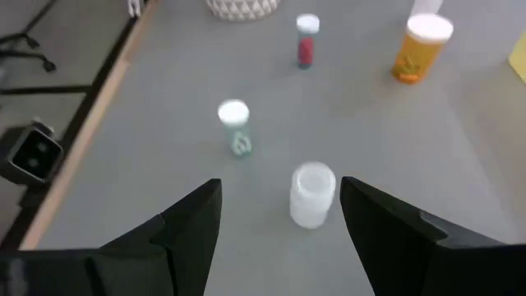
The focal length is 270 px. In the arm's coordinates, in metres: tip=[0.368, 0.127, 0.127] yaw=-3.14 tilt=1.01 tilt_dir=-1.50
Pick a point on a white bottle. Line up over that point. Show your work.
White bottle: pixel (312, 195)
Going straight down, the gripper lands at: (291, 267)
Error right in the picture ≈ 0.017 m
Error up in the picture ≈ 0.032 m
Picture right, in the arm's axes = (cos(yaw), sin(yaw)) = (cos(-3.14), sin(-3.14)) = (-1.000, -0.002)
Picture up, in the arm's axes = (-sin(yaw), cos(yaw)) = (0.002, -1.000)
Move = error right × picture right + error up × picture up = 0.017 × (-1.000, -0.002) + 0.032 × (0.002, -1.000) = (-0.017, -0.032) m
Goal = tip + move = (0.368, 0.127) + (-0.017, -0.032) = (0.351, 0.095) m
Distance to move = √((-0.017)² + (-0.032)²) = 0.036 m
Lined up before moving (within 0.02 m)? 0.036 ≥ 0.02, so no
